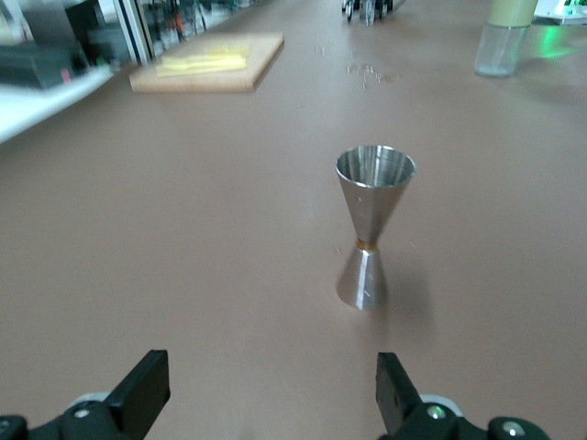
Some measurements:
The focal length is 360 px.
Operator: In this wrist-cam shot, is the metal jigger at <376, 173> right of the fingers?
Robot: Yes
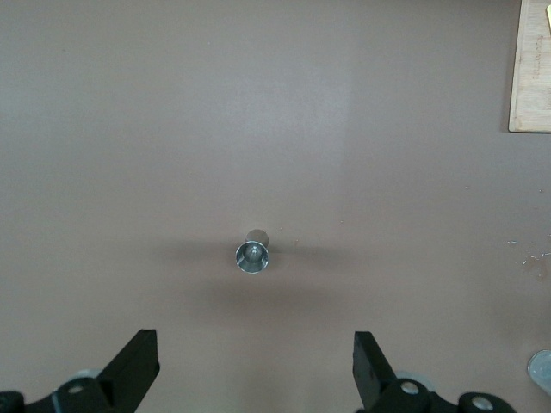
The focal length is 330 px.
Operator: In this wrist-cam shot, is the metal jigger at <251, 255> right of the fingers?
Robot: No
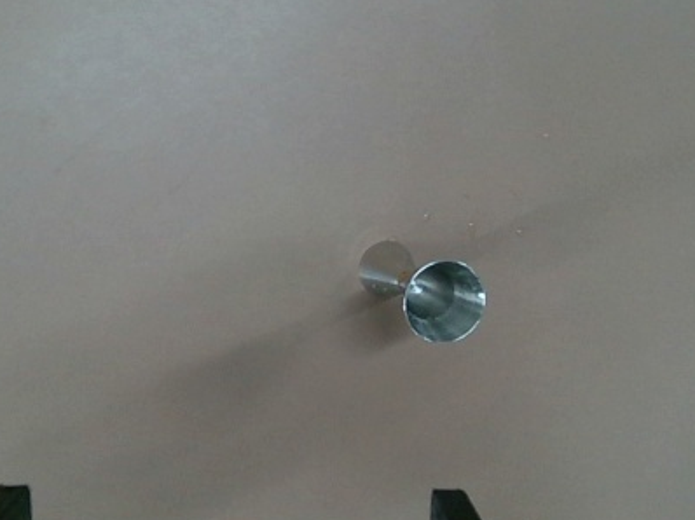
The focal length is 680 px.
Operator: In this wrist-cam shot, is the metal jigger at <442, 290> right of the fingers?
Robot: Yes
